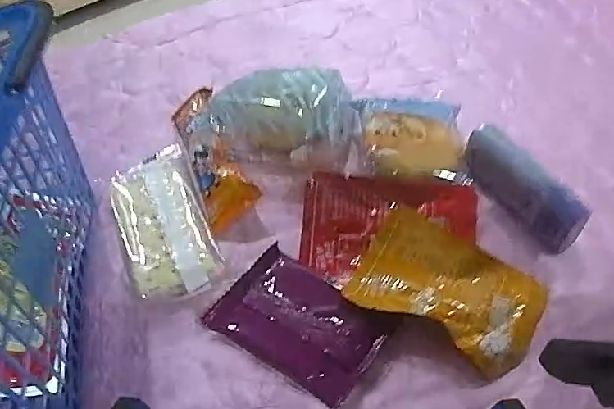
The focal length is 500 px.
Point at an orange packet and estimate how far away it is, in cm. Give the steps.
Pixel: (415, 269)
Endpoints: (369, 248), (531, 341)
Size in pixels = √((531 − 369)² + (341 − 248)²) = 187 px
Physical size ≈ 8.7 cm
Distance = focal length × physical size / size in pixels = 500 × 8.7 / 187 = 23.3 cm
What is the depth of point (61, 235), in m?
0.218
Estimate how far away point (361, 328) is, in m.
0.219
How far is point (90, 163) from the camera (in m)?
0.297
